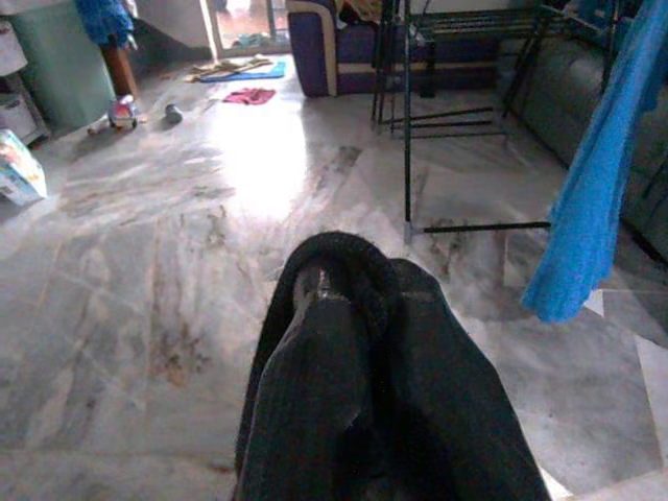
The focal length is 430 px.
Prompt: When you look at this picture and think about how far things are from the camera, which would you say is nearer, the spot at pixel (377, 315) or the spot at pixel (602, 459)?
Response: the spot at pixel (377, 315)

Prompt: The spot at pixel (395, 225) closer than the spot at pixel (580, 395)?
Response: no

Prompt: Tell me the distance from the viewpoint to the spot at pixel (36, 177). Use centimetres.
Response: 163.4 centimeters

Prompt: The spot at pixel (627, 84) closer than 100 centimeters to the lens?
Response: yes

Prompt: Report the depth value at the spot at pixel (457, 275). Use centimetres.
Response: 117.1 centimeters

